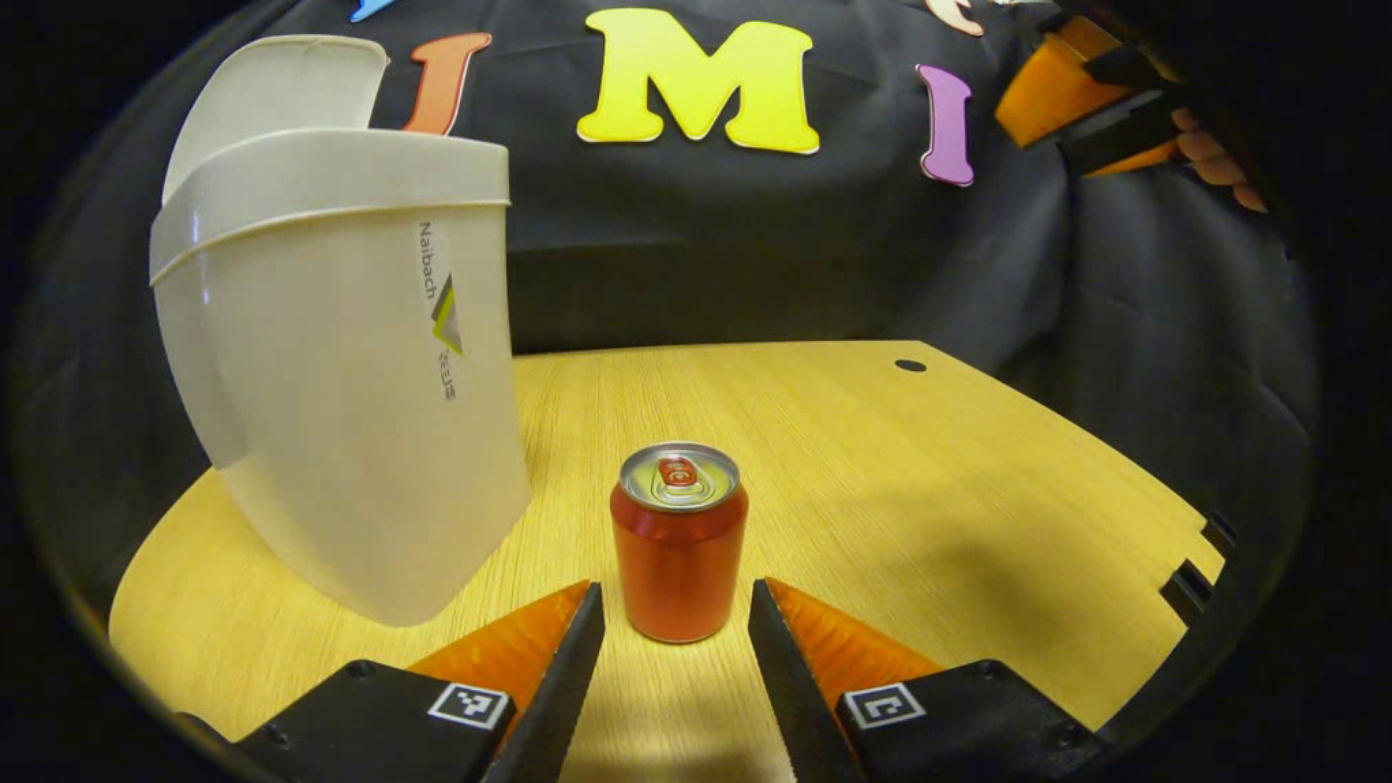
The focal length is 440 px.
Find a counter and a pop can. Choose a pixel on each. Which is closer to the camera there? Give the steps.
Counter: pixel (990, 486), depth ≈ 32.8 cm
Pop can: pixel (678, 543), depth ≈ 16.1 cm
Comparison: 16.1 < 32.8
Closer: pop can
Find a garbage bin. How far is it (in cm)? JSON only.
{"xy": [343, 360], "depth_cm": 13.1}
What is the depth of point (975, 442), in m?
0.401
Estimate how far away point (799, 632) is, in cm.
10.7
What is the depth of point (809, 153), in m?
0.500
